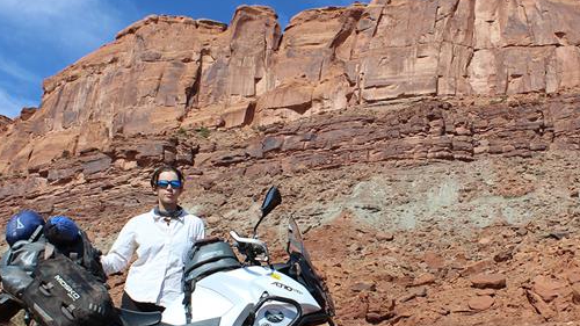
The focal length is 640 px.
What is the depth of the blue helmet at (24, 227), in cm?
426.6
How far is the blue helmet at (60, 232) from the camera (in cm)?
404.3
